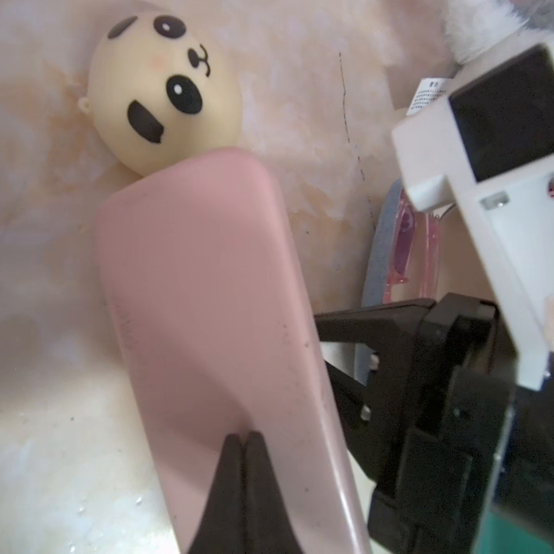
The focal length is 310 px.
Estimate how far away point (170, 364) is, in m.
0.097
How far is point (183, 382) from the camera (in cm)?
9.6
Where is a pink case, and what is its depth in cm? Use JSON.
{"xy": [198, 260], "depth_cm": 9.1}
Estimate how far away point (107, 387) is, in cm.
13.7
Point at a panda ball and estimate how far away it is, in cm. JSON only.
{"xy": [161, 102], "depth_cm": 11.9}
